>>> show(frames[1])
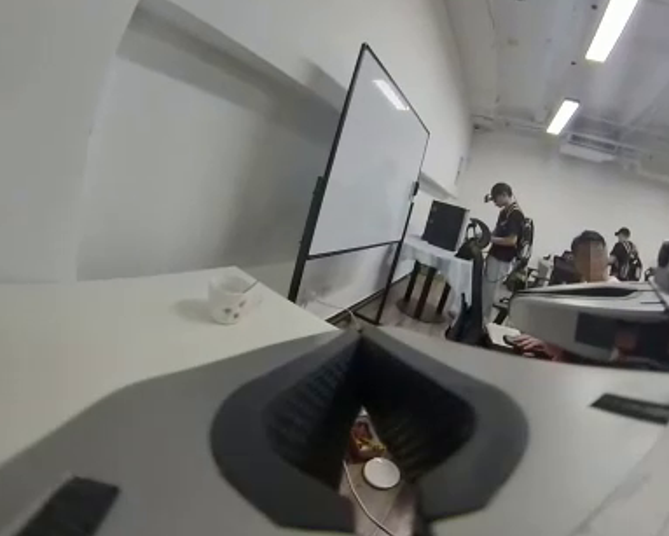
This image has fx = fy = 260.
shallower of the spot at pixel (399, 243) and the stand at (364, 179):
the stand at (364, 179)
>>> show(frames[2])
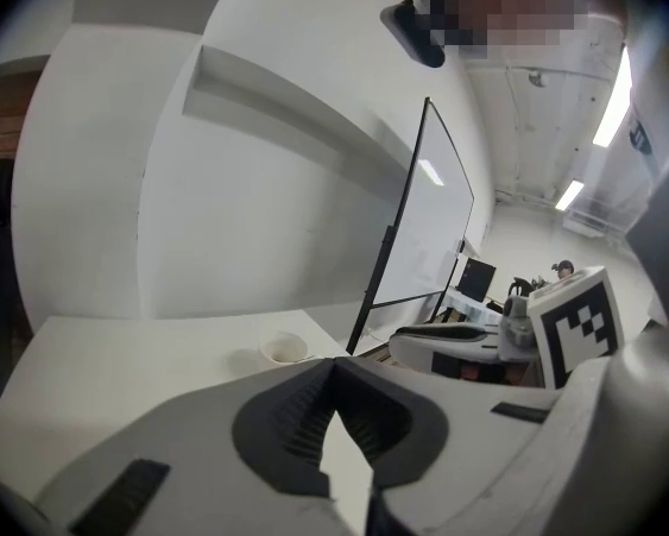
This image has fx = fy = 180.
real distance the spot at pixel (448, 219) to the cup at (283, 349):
3.6 feet
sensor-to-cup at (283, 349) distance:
1.2 feet
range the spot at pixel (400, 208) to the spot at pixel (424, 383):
2.1 feet
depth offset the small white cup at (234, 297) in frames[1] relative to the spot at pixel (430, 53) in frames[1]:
-3.6 feet
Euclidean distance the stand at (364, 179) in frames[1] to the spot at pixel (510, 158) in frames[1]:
14.6 feet
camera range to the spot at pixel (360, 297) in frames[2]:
3.8 feet
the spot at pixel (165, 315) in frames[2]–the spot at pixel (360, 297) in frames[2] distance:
3.4 feet
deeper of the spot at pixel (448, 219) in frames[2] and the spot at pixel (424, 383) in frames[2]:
the spot at pixel (448, 219) in frames[2]
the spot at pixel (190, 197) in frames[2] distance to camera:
1.4 feet
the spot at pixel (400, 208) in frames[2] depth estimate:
2.0 feet
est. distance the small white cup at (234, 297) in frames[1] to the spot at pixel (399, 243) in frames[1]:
5.2 feet
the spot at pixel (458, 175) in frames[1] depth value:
13.4 feet
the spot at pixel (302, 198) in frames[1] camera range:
4.3 feet
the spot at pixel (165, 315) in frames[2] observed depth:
1.5 feet
